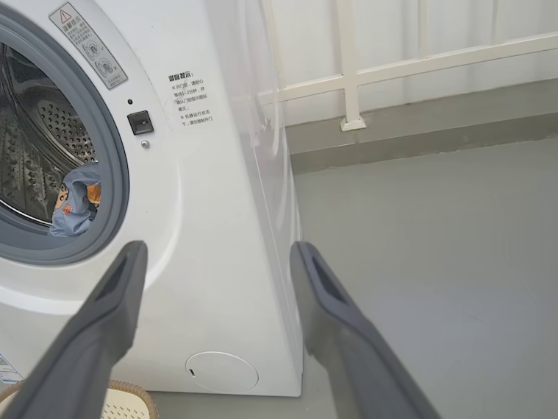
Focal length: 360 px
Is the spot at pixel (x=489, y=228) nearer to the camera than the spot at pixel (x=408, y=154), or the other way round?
The nearer one is the spot at pixel (x=489, y=228).
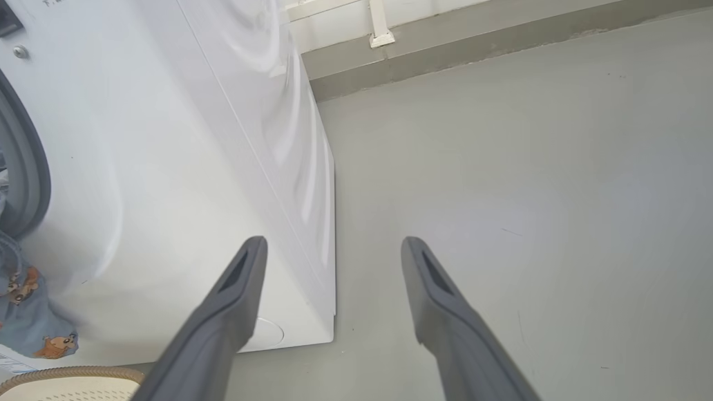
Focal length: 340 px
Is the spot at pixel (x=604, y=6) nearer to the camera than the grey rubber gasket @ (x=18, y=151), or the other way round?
The nearer one is the grey rubber gasket @ (x=18, y=151).
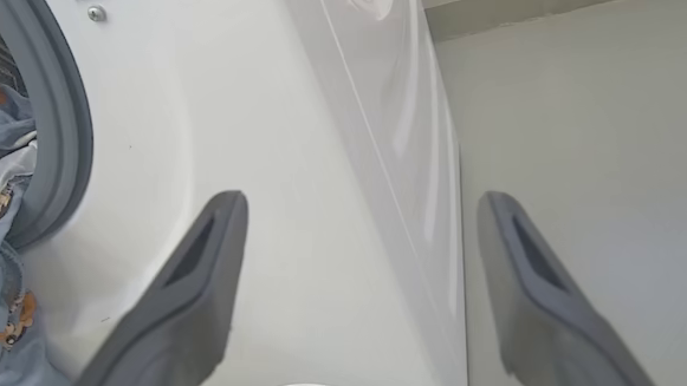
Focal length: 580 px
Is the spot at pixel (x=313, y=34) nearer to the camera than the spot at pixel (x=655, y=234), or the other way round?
The nearer one is the spot at pixel (x=313, y=34).
